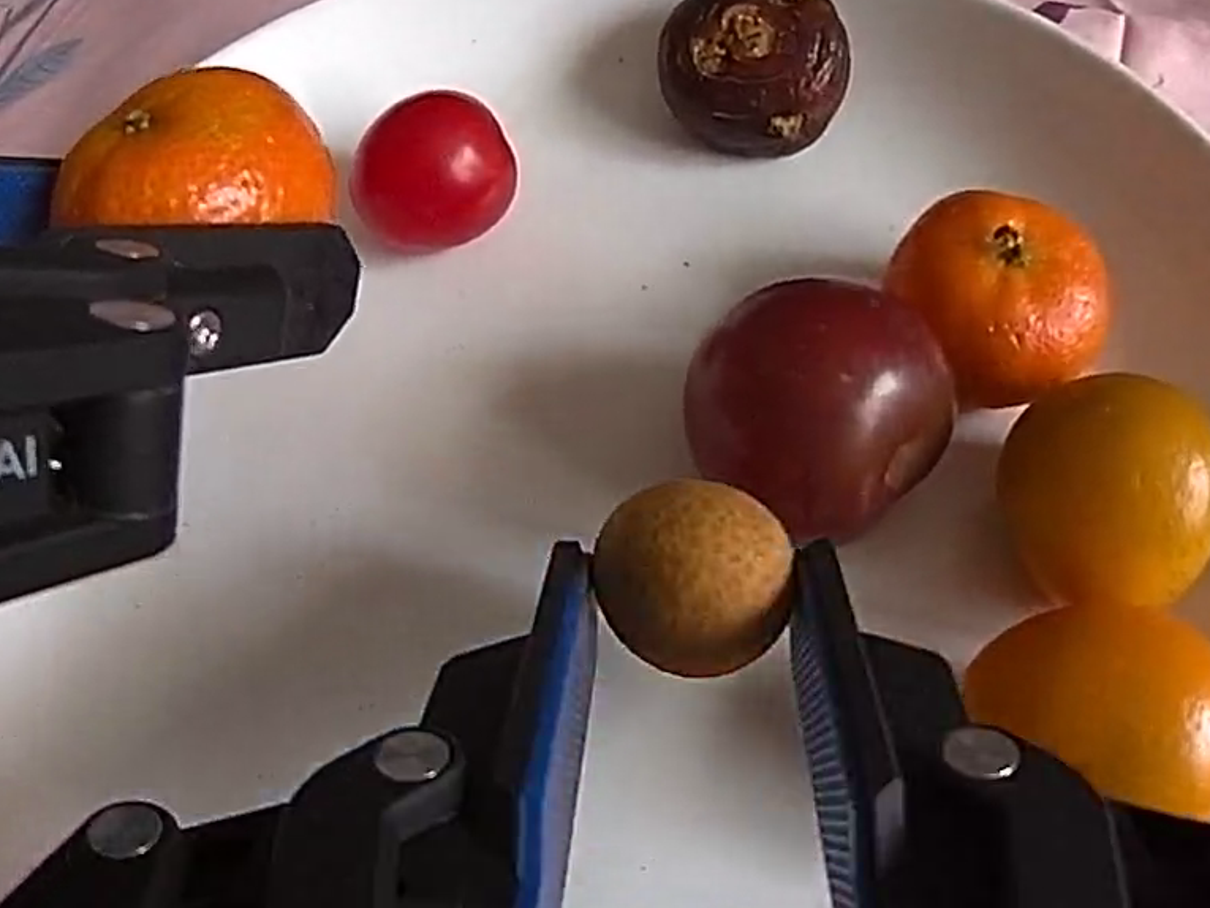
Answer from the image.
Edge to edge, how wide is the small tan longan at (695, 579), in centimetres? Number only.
2.4
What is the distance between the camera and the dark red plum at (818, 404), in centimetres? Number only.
13.1
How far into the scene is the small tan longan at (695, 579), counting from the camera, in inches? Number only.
4.3
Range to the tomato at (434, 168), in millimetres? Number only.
174
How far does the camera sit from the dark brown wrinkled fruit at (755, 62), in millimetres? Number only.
190
